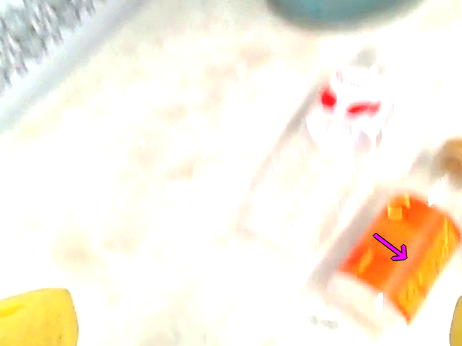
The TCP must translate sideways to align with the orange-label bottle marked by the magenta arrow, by 0.091 meters to the right.
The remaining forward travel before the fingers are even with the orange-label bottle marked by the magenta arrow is 0.162 meters.
